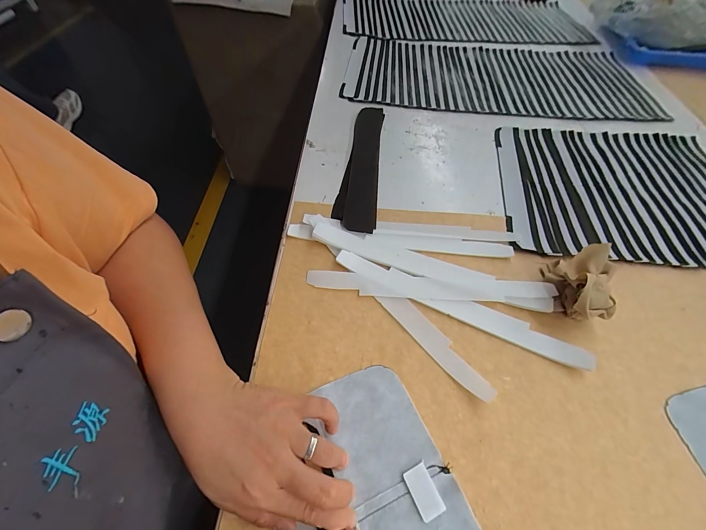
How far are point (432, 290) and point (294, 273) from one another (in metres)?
0.149

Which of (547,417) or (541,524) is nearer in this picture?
(541,524)

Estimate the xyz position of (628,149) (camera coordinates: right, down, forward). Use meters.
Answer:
(0.415, -0.173, 0.482)

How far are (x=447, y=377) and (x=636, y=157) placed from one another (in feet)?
1.518

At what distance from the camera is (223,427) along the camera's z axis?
0.711ft

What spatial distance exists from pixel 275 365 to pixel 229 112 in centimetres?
113.3

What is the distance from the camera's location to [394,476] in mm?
245

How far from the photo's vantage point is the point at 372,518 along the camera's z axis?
23.1cm

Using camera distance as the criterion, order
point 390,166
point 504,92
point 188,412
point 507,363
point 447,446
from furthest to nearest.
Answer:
1. point 504,92
2. point 390,166
3. point 507,363
4. point 447,446
5. point 188,412

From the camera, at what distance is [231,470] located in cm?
20.7

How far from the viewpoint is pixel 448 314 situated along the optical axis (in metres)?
0.326

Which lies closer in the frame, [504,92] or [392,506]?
[392,506]

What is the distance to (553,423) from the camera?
26.9 centimetres

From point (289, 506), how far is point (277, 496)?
1.0 cm

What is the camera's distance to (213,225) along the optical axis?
1.615 meters

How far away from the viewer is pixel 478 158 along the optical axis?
1.552 ft

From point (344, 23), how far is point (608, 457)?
85.8 centimetres

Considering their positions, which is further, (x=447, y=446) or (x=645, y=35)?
(x=645, y=35)

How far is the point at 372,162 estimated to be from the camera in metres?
0.445

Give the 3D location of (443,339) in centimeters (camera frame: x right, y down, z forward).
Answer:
(8.8, 7.2, 31.1)

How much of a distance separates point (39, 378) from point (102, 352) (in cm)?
3.2

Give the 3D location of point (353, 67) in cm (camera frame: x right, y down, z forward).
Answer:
(0.2, -47.0, 76.1)

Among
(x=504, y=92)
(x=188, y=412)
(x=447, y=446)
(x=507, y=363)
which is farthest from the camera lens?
(x=504, y=92)
